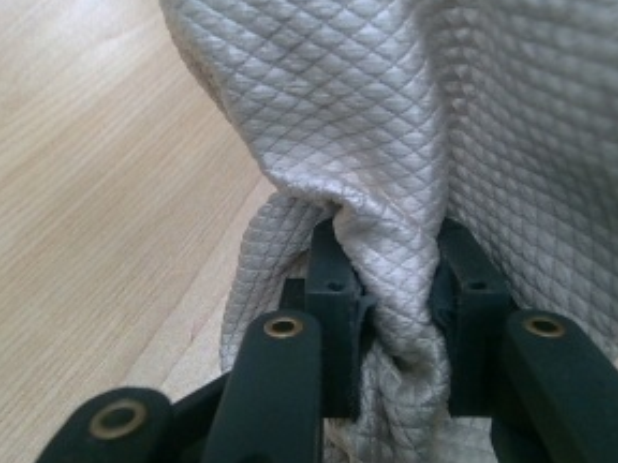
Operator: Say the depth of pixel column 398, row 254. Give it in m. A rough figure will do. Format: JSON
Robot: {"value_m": 0.08}
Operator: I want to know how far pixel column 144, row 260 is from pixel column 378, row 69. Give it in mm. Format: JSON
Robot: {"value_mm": 113}
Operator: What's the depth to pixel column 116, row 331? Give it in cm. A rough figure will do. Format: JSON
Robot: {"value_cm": 15}
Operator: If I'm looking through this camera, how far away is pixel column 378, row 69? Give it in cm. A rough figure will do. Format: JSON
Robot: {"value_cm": 7}
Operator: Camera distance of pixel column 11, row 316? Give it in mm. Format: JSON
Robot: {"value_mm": 149}
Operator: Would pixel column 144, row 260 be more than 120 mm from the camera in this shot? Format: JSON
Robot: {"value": true}
